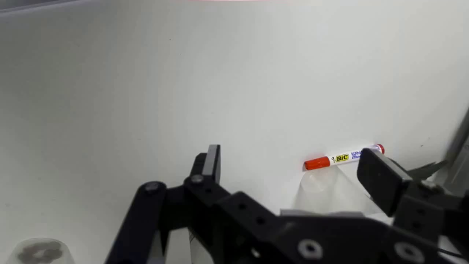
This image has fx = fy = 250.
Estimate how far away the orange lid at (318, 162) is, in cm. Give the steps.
Physical span ≈ 4.1 cm
Opposite edges: (305, 166), (329, 160)
Span in pixels = √((329 - 305)² + (166 - 160)²) = 25 px
Depth = focal length × physical span / span in pixels = 250 × 4.1 / 25 = 41.0 cm
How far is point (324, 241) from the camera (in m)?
0.073
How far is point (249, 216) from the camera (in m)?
0.086
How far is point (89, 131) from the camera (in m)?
0.310
